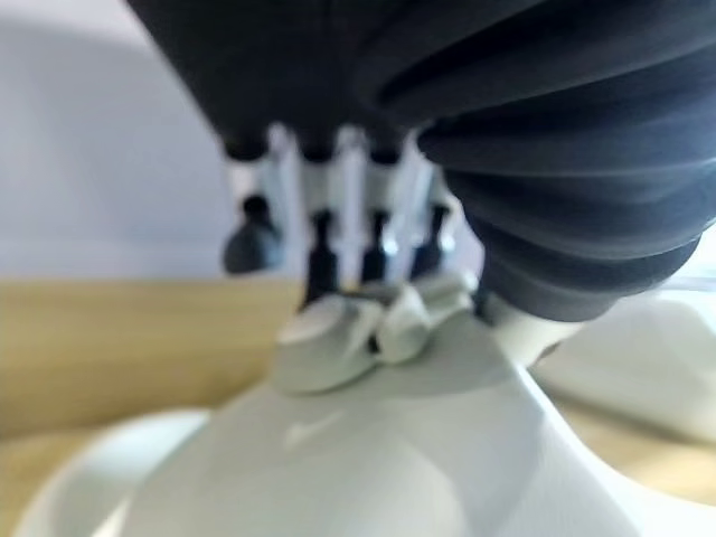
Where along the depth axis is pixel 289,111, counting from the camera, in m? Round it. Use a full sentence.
Relative to the camera, pixel 289,111 sits at a depth of 0.09 m.

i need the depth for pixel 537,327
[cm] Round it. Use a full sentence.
Looking through the camera, pixel 537,327 is about 14 cm away.

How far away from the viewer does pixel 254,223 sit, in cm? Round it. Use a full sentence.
Pixel 254,223 appears at a camera distance of 16 cm.

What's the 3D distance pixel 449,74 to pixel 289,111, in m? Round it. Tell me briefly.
Straight-line distance, pixel 449,74 to pixel 289,111: 0.05 m.

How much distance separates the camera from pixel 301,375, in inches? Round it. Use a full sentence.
The camera is separated from pixel 301,375 by 5 in.

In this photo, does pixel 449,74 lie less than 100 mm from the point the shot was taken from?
Yes

